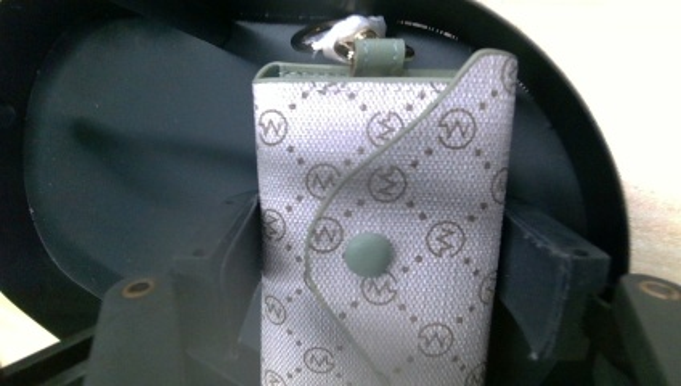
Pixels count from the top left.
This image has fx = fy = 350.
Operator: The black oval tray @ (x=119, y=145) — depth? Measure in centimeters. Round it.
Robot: The black oval tray @ (x=119, y=145) sits about 17 cm away.
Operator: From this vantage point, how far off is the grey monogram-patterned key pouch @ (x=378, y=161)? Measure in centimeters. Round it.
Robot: The camera is 7 cm from the grey monogram-patterned key pouch @ (x=378, y=161).
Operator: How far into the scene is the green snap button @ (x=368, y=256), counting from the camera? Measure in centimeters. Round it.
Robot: The camera is 8 cm from the green snap button @ (x=368, y=256).
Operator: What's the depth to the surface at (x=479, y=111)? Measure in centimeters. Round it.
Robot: The camera is 7 cm from the surface at (x=479, y=111).
